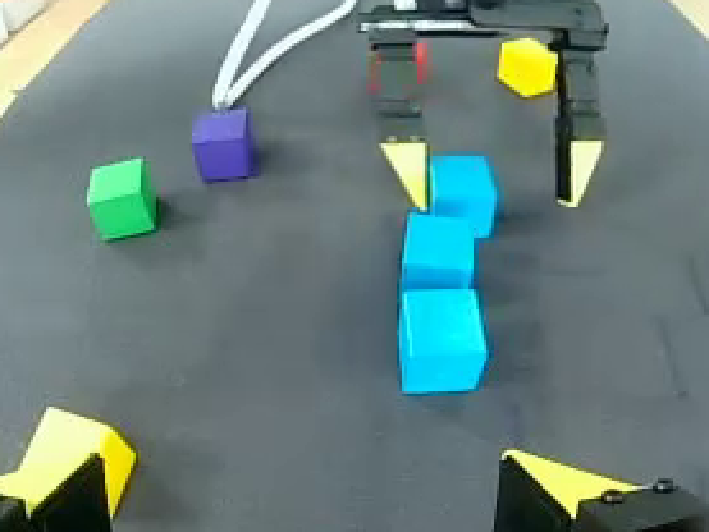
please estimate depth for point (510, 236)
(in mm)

271 millimeters

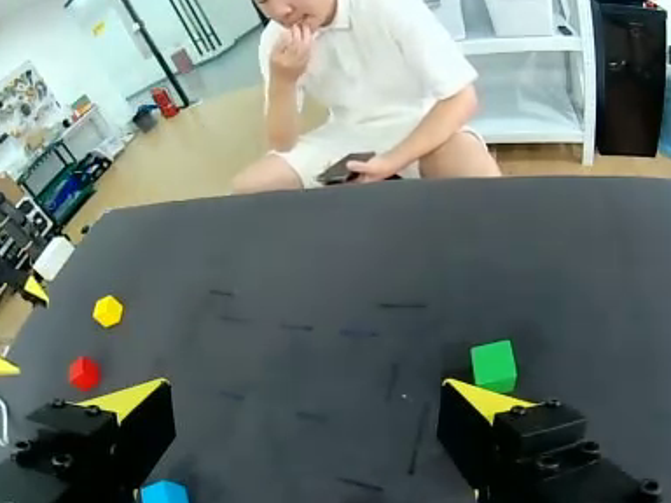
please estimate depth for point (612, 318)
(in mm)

240 millimeters

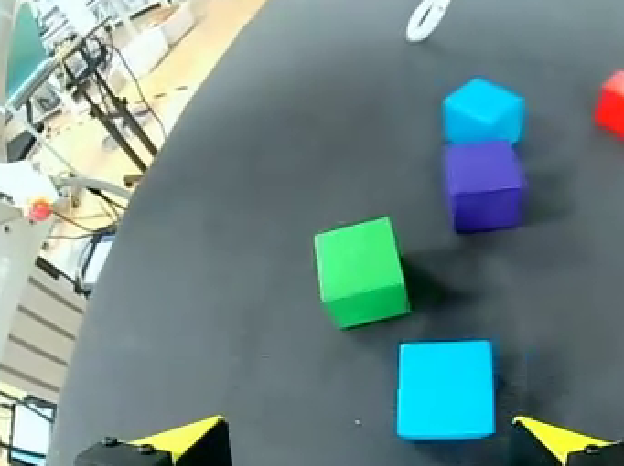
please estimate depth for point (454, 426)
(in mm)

97 millimeters

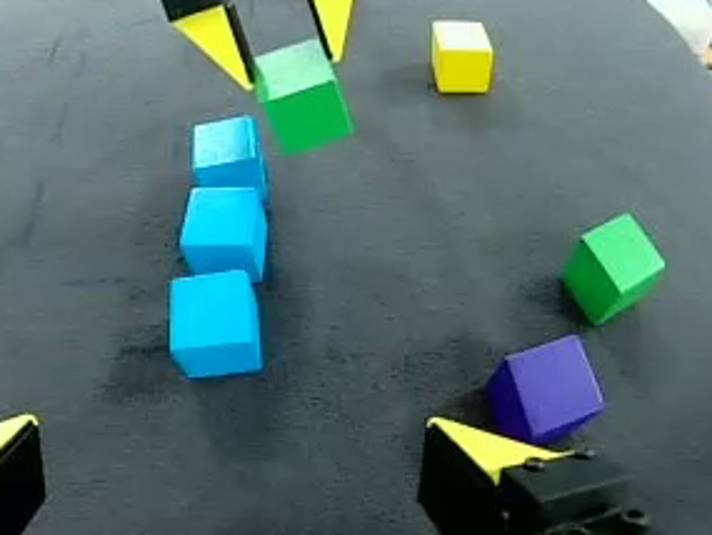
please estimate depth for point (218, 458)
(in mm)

185 millimeters

